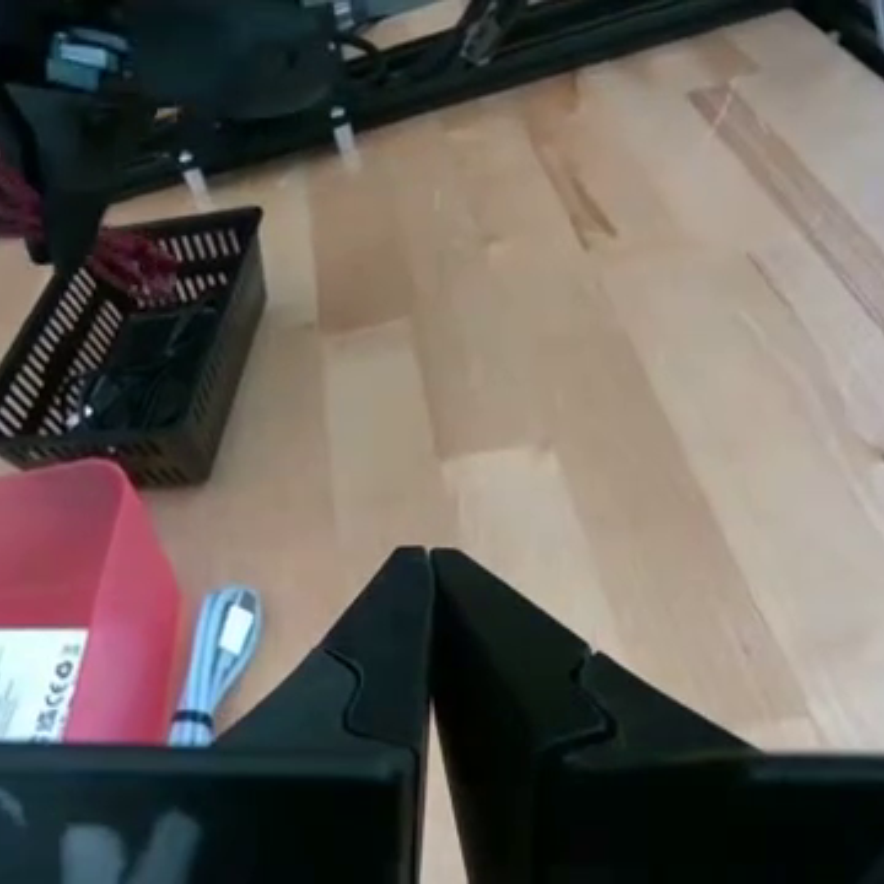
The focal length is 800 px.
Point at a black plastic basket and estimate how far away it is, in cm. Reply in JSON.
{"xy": [69, 406], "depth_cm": 40.1}
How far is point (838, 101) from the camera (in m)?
0.433
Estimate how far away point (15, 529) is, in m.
0.317
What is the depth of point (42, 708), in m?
0.288
